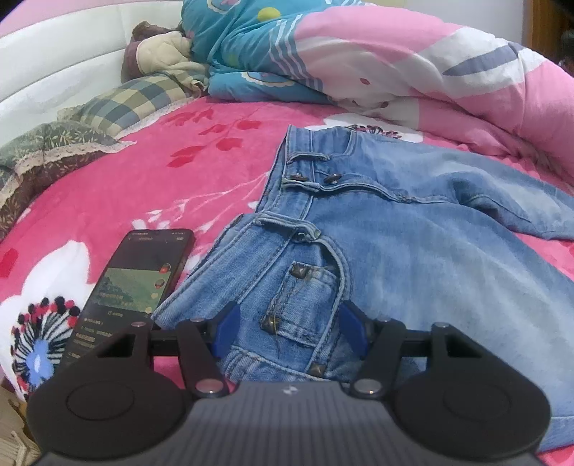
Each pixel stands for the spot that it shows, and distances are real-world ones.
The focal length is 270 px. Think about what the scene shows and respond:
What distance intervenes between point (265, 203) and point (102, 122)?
1.643 feet

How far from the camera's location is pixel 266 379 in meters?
0.124

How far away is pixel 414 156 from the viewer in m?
0.307

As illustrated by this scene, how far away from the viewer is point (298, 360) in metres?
0.130

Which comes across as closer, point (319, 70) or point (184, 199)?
point (184, 199)

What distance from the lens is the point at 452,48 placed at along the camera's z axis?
0.292 metres

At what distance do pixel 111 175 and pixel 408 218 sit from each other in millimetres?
384

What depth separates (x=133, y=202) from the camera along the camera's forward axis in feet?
0.868

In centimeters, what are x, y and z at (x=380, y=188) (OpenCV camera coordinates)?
(8.7, -5.5, 24.1)

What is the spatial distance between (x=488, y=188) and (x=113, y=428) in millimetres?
341

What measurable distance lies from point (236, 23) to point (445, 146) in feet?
1.926

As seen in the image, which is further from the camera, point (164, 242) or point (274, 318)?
point (164, 242)

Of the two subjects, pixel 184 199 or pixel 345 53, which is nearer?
pixel 184 199

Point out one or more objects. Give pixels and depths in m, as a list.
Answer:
- phone [140, 283]: 0.179 m
- pink floral blanket [126, 186]: 0.292 m
- jeans [413, 251]: 0.187 m

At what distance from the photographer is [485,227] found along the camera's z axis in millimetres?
198

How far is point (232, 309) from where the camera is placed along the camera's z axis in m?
0.125

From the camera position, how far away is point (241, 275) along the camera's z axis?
0.546ft

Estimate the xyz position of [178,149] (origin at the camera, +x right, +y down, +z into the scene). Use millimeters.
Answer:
(-170, -149, 372)
